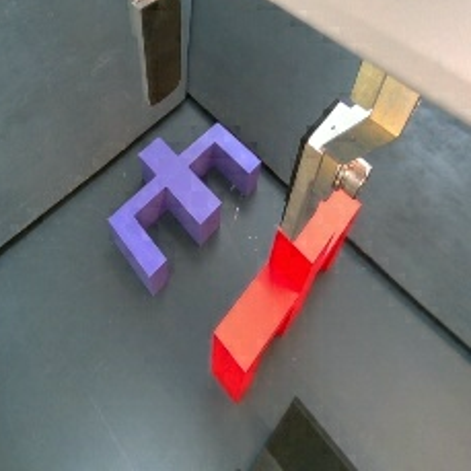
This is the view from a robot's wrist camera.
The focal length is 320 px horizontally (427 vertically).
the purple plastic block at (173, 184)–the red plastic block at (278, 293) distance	0.147 m.
